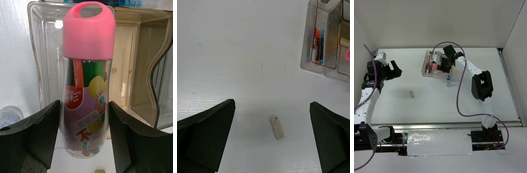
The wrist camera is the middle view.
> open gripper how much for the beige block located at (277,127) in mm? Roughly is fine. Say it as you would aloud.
twenty-three millimetres
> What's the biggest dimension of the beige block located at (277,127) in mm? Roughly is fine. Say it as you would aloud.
sixty millimetres
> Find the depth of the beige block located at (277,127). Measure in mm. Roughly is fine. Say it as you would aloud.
three hundred fifty-two millimetres
